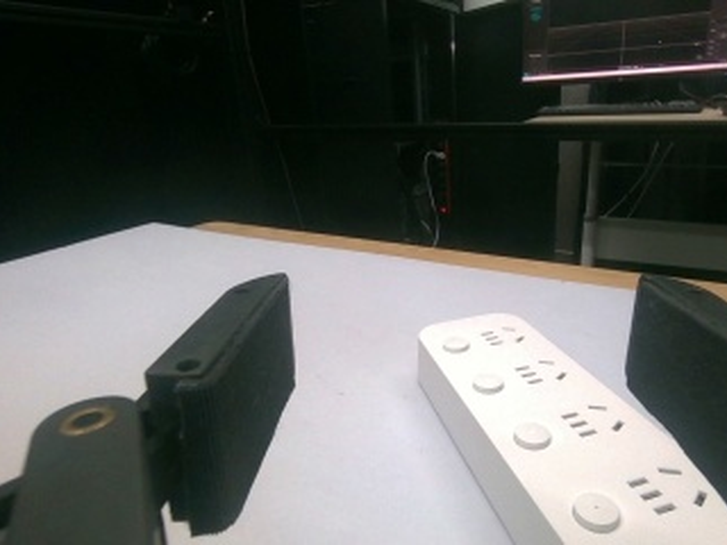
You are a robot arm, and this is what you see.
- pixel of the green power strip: Green power strip not visible.
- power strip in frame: Yes.
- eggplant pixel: Eggplant not found.
